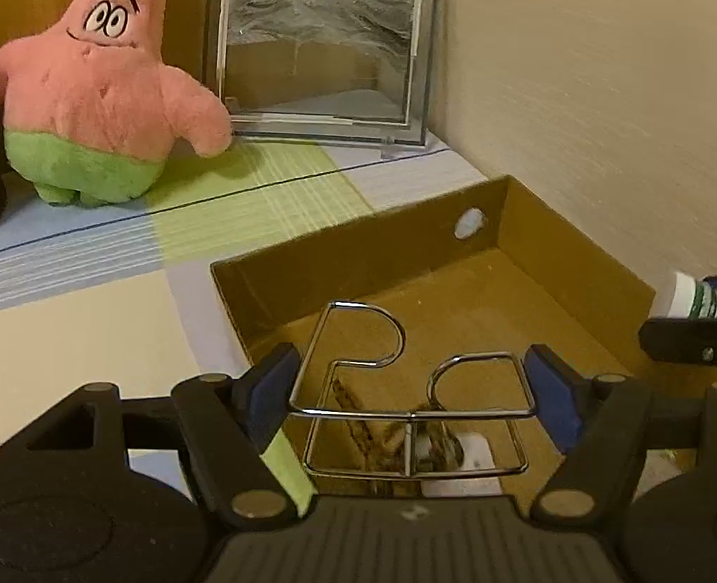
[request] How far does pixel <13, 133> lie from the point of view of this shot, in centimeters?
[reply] 35
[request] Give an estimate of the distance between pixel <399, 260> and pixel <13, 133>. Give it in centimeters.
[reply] 33
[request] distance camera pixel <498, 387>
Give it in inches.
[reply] 12
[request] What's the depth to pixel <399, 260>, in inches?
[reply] 14
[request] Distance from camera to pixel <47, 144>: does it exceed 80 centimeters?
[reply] No.
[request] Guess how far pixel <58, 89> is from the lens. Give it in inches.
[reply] 13
